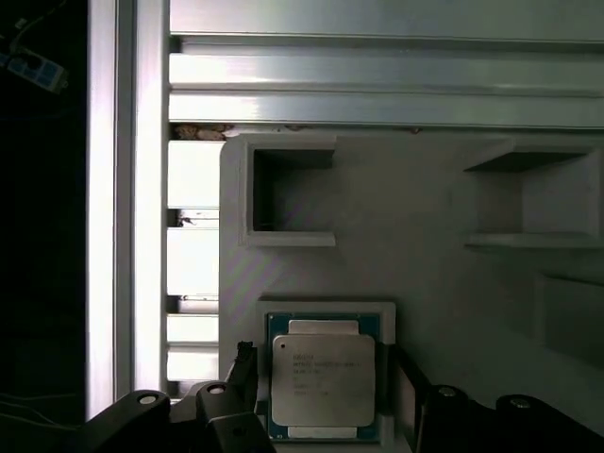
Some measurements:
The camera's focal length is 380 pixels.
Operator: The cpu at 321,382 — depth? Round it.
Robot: 15 cm or so.
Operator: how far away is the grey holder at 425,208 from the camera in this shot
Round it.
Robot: About 17 cm from the camera.
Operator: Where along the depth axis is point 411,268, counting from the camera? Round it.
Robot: 17 cm, roughly.
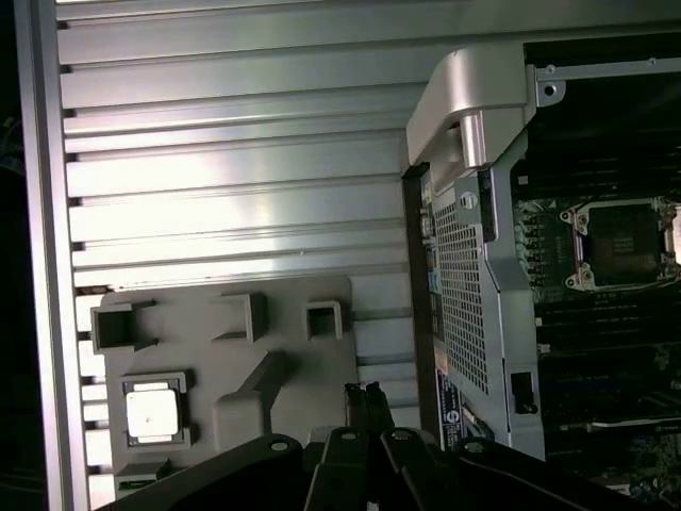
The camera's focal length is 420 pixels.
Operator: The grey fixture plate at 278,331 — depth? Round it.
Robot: 36 cm or so.
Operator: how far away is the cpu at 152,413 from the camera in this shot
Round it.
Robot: About 35 cm from the camera.
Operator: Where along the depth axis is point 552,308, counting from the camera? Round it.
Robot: 35 cm, roughly.
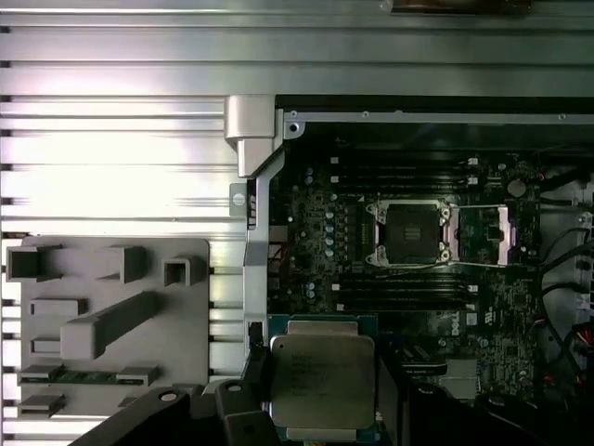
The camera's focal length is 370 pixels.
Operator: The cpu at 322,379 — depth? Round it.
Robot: 14 cm or so.
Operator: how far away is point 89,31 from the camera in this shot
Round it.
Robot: About 42 cm from the camera.
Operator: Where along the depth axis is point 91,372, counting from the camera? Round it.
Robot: 42 cm, roughly.
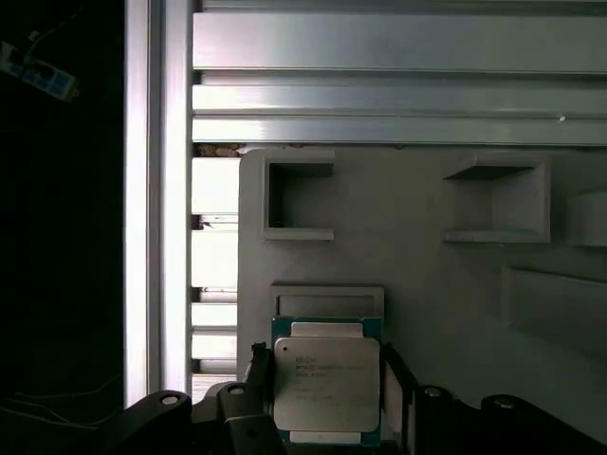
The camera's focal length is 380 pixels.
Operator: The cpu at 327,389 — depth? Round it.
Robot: 15 cm or so.
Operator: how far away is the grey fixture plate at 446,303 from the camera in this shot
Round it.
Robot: About 20 cm from the camera.
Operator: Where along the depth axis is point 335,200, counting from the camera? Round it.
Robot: 20 cm, roughly.
